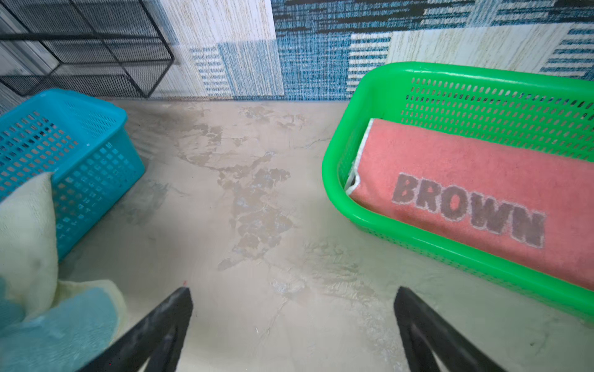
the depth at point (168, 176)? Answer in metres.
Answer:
Roughly 0.383 metres from the viewpoint.
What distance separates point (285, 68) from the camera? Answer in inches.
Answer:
The depth is 17.6 inches.
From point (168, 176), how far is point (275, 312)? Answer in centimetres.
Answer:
About 29.2 centimetres, straight-line.
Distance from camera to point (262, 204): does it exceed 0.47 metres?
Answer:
no
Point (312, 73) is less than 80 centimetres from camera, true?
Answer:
yes
